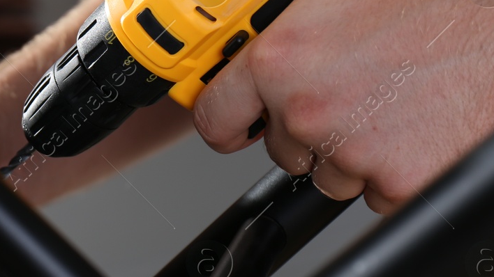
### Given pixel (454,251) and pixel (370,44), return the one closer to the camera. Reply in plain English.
Looks like pixel (454,251).

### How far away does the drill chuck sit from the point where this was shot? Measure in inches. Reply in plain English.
Estimated at 22.8 in.

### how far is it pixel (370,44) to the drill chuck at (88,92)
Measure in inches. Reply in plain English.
Estimated: 4.8 in.

